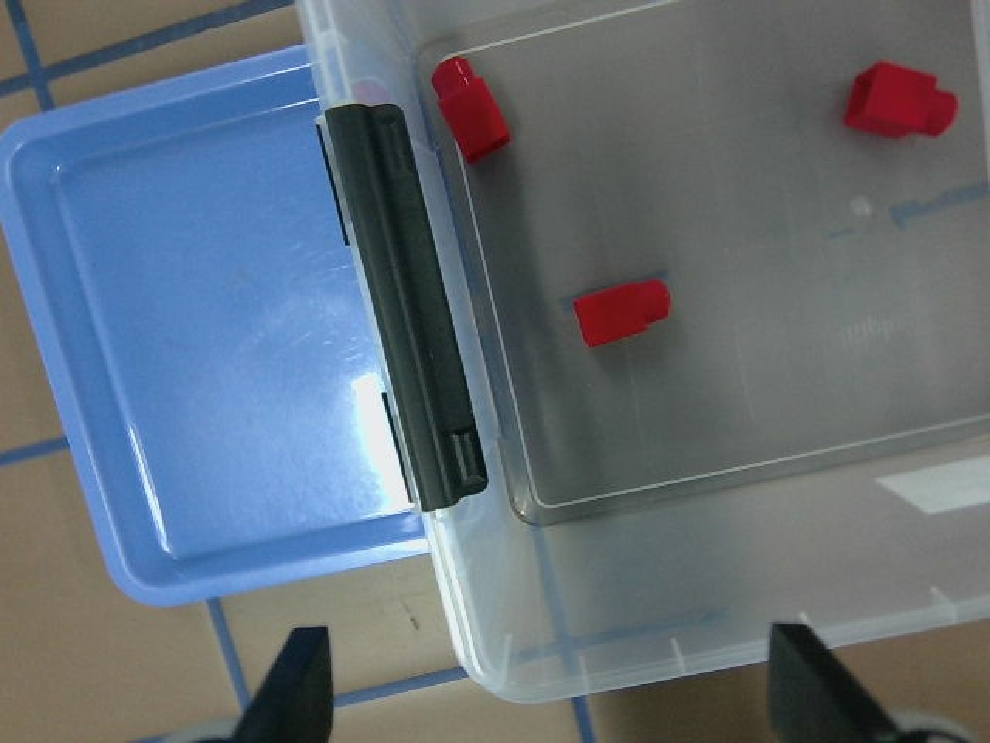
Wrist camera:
- From end to end, how long is the red block at pixel (616, 313) (m)?
- 0.062 m
- Looking at the picture, what's the actual width of the red block at pixel (616, 313) (m)?
- 0.032 m
- Tell me the distance from the viewpoint to the red block at pixel (616, 313). Measure in m.
- 0.444 m
